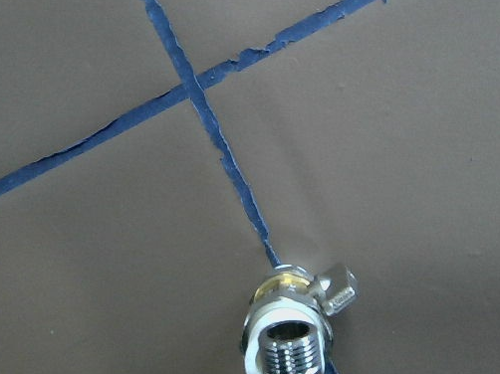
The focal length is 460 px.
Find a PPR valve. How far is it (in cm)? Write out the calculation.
Position in the image: (271, 325)
Endpoints: (249, 310), (331, 342)
Size in pixels = sqrt((331 - 249)^2 + (342 - 310)^2) = 88 px
Physical size: about 3.9 cm
Depth = focal length * physical size / size in pixels = 460 * 3.9 / 88 = 20.4 cm
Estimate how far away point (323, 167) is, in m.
0.280
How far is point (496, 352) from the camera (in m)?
0.275
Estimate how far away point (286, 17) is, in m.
0.278
